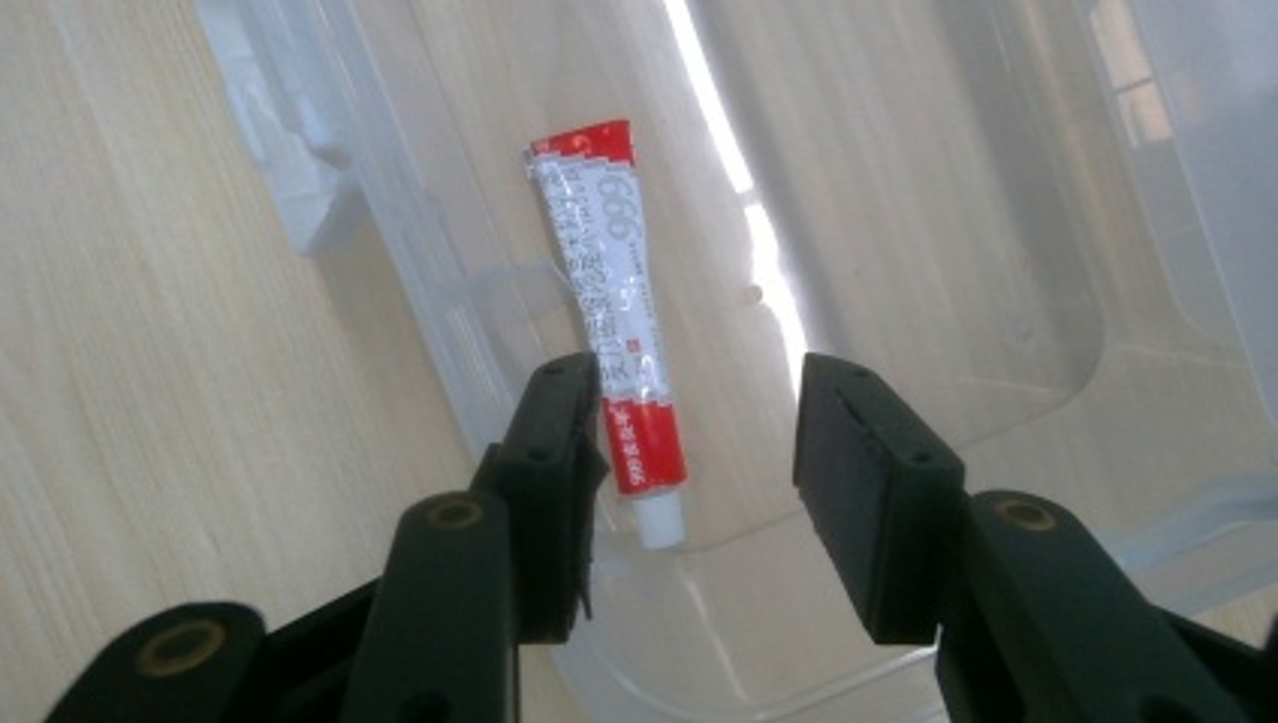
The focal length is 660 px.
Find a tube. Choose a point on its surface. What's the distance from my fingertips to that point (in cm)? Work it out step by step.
Where the fingertips would meet: pixel (689, 399), depth ≈ 11.2 cm
Tube: pixel (583, 158), depth ≈ 19.7 cm
Ahead = object depth − fingertip depth = 19.7 − 11.2 = 8.5 cm
Right of the fingertips ≈ -2.5 cm
Down from the fingertips ≈ -6.7 cm
Distance = √(ahead² + right² + down²) = √(8.5² + (-2.5)² + (-6.7)²) = 11.1 cm
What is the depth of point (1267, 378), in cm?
22.1
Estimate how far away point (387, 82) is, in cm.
20.7
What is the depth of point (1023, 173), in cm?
21.6
